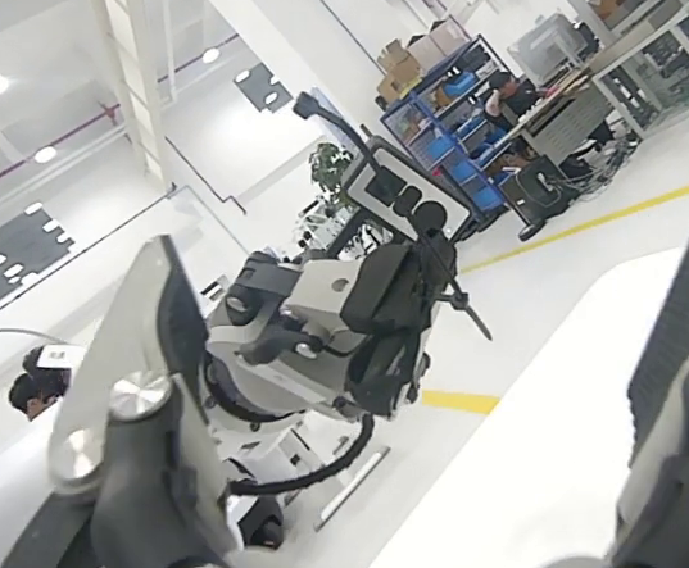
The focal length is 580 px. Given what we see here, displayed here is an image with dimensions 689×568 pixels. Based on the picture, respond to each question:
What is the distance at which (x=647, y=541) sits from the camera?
0.216ft

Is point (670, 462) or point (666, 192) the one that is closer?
point (670, 462)

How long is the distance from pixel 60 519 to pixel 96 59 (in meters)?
8.11

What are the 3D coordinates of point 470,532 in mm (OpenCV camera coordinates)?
(131, 244, 594)

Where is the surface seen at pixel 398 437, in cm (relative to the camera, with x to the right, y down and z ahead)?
(29.6, 74.0, 294.6)

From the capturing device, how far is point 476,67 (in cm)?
484.8

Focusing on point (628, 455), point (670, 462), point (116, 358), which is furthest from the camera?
point (628, 455)

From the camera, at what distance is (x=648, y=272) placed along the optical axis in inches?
28.16

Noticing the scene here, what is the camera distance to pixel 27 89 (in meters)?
6.78

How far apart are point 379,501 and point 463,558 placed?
82.98 inches

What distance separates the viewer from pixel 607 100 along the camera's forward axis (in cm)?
391.5

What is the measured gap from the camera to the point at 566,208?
12.860 ft

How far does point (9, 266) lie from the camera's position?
7287 millimetres

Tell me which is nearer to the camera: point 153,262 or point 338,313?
point 153,262

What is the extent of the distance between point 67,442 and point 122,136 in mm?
8488

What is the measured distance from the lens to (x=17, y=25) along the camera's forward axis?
5997 mm

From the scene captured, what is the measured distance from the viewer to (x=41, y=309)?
7.25m

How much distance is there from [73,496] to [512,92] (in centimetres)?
474.7

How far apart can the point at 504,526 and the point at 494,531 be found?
1.4 centimetres

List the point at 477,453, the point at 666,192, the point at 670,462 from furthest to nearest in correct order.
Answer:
the point at 666,192 → the point at 477,453 → the point at 670,462

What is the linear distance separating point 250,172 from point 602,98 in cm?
461.8

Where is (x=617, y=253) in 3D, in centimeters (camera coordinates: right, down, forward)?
(134.8, -16.0, 263.9)

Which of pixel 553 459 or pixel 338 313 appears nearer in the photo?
pixel 338 313
